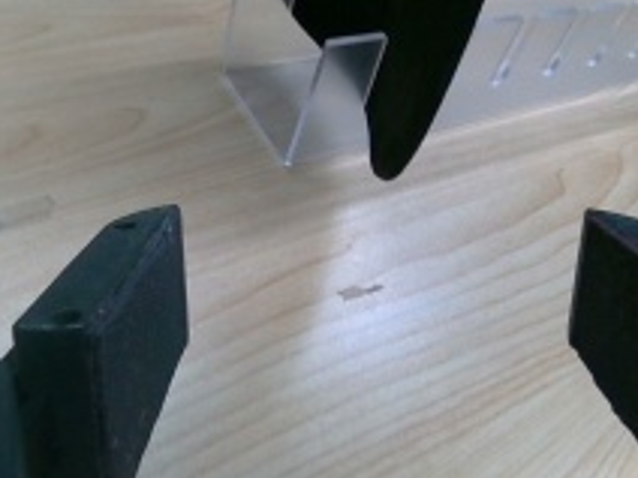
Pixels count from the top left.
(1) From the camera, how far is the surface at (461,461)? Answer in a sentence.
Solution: From the viewpoint of this photo, the surface at (461,461) is 223 millimeters away.
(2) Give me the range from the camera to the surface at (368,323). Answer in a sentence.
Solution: The distance between the lens and the surface at (368,323) is 246 millimeters.
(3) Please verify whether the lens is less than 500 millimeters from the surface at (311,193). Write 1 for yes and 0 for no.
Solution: 1
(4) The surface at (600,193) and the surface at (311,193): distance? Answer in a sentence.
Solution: Going straight from the surface at (600,193) to the surface at (311,193) covers 157 millimeters.
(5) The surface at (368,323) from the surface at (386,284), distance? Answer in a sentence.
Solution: The 3D distance between the surface at (368,323) and the surface at (386,284) comes to 21 millimeters.
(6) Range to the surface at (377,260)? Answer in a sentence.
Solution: The distance between the camera and the surface at (377,260) comes out to 265 millimeters.
